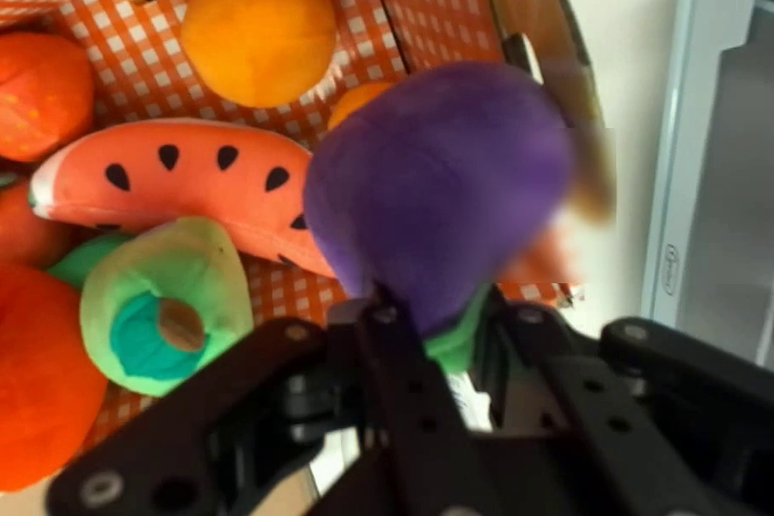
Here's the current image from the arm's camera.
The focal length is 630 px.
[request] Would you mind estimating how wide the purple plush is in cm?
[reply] roughly 6.5 centimeters
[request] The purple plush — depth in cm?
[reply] roughly 13.2 centimeters
